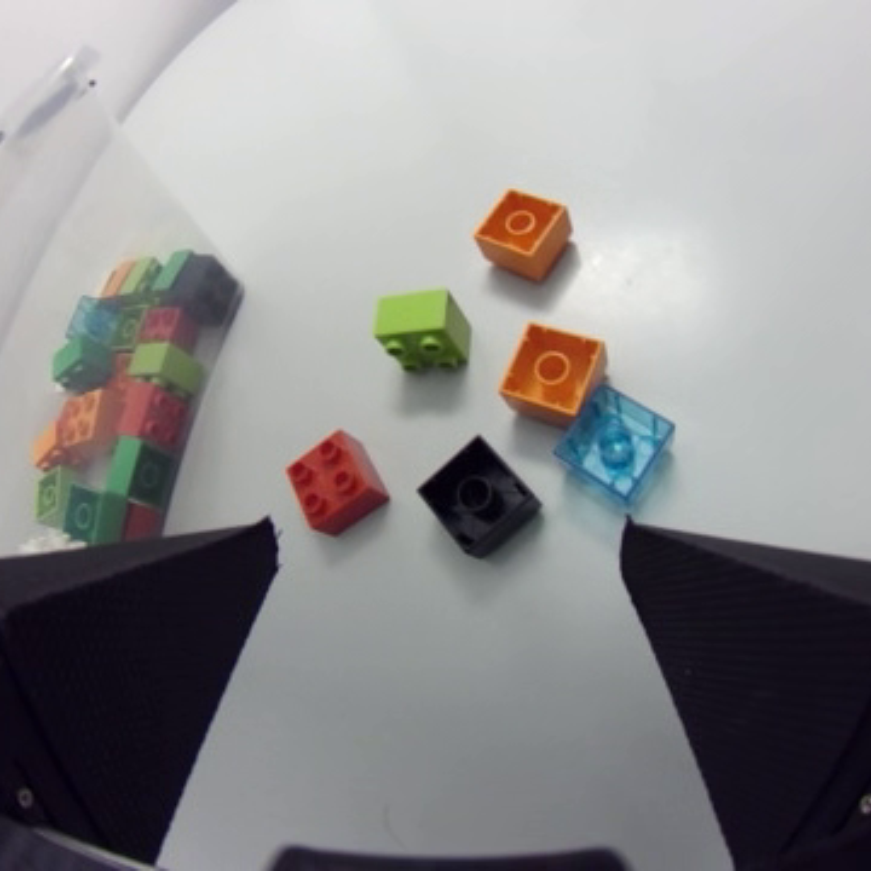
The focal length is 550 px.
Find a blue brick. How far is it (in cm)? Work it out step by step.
Position in the image: (610, 446)
Opposite edges: (592, 481), (638, 404)
Span in pixels = √((638 - 592)² + (481 - 404)²) = 90 px
Real span ≈ 3.2 cm
Distance from the camera = focal length × real span / span in pixels = 550 × 3.2 / 90 = 19.6 cm
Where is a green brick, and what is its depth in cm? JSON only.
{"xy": [417, 322], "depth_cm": 22.0}
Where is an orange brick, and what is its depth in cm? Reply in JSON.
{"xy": [526, 228], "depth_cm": 23.3}
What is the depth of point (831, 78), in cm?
23.0
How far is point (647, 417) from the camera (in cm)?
18.2
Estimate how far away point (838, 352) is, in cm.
18.2
